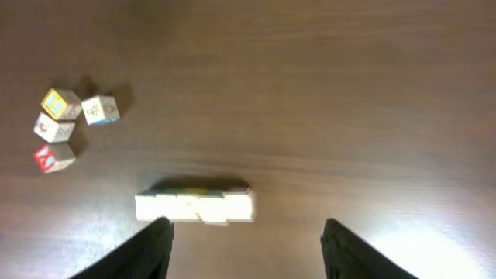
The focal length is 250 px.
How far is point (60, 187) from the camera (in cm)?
37.4
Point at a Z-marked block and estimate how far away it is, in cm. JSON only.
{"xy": [54, 131], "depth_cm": 33.0}
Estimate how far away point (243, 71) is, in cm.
30.7
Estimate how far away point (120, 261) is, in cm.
6.1
